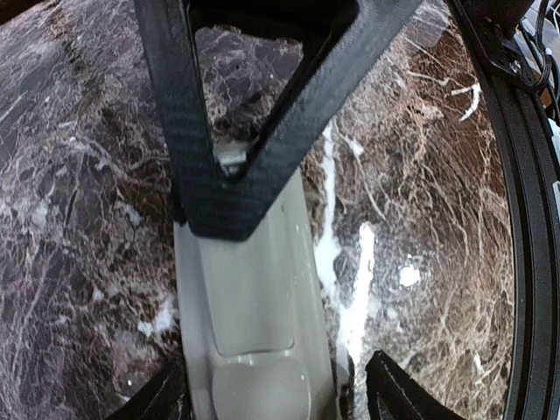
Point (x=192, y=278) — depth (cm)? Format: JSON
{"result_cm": 9.4}
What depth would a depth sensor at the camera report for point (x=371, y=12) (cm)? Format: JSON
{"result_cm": 5.0}
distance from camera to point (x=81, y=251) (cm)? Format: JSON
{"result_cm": 11.0}
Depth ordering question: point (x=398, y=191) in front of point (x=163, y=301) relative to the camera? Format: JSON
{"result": false}
